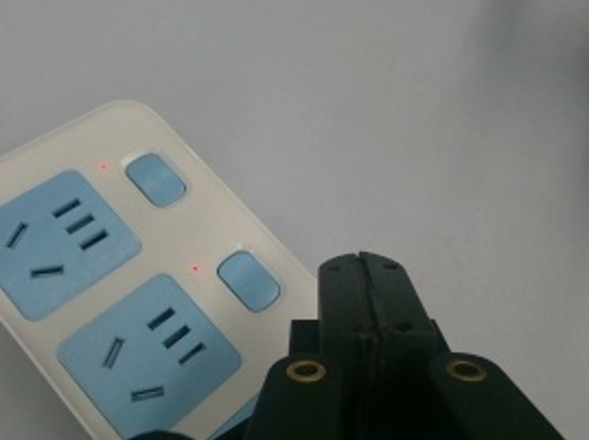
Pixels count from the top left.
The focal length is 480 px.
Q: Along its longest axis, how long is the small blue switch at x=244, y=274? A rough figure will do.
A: 2cm
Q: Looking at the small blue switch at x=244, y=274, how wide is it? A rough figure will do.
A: 1cm
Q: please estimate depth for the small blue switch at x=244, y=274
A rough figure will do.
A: 14cm
